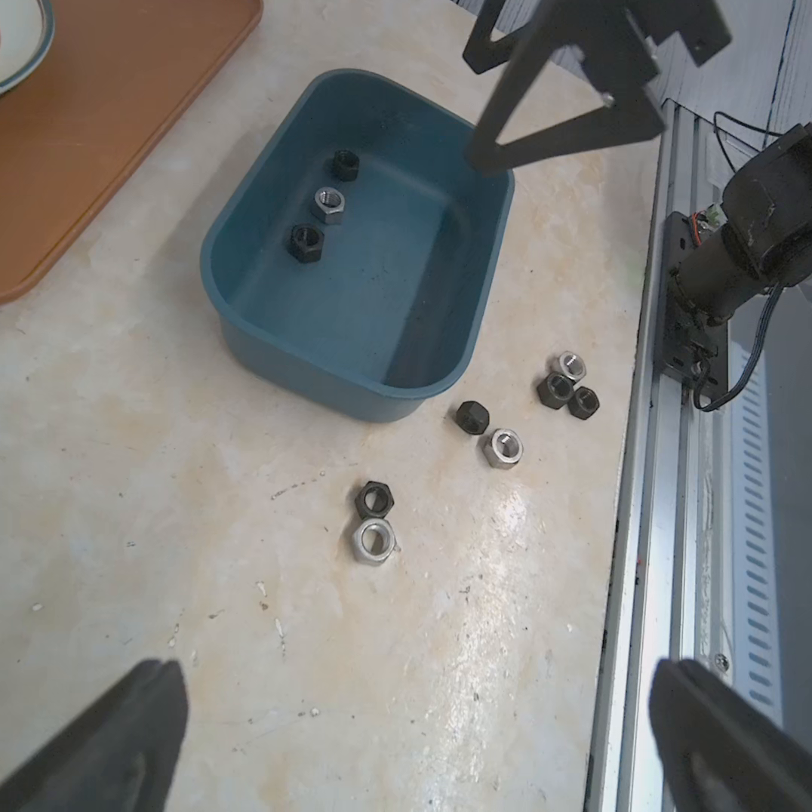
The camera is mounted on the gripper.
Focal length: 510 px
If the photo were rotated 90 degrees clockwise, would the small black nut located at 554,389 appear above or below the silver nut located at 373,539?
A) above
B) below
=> B
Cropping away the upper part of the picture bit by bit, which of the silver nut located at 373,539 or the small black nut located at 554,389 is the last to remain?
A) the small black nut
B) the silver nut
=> B
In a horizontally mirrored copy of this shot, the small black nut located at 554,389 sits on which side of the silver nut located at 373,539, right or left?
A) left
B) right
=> A
